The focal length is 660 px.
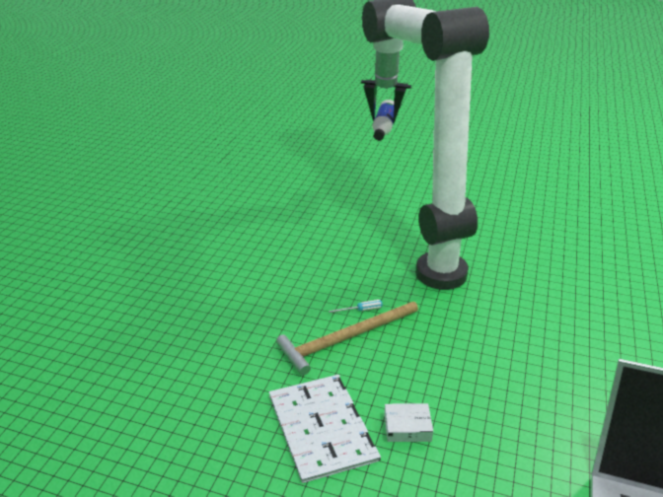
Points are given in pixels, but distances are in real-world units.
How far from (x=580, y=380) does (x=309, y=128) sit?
1393mm

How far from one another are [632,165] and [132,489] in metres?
1.820

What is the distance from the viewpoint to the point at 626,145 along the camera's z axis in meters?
2.317

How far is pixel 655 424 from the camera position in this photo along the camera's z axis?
3.758 ft

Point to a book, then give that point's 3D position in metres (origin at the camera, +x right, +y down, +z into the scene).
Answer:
(323, 428), at (-0.017, 0.344, 1.269)

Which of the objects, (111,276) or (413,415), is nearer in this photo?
(413,415)

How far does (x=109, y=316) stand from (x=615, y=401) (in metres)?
1.091

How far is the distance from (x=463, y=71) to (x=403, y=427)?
740mm

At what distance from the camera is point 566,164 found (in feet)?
7.223

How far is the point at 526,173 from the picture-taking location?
2.151m

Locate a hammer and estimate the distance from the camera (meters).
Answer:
(338, 336), 1.469 meters

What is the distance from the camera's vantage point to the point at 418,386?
1379 mm

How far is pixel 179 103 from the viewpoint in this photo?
2643 mm

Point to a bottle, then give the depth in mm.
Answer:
(383, 120), 1804 mm

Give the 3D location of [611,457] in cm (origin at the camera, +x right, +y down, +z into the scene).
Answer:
(48.5, 36.2, 117.5)

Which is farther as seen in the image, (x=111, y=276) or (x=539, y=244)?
(x=539, y=244)

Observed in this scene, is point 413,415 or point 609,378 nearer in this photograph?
point 413,415

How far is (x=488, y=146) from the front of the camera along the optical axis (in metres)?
2.311

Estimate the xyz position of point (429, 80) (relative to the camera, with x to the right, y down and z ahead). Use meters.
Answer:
(0.415, -0.714, 2.842)

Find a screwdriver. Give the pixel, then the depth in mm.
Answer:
(364, 306), 1565 mm

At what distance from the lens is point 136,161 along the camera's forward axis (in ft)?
7.282
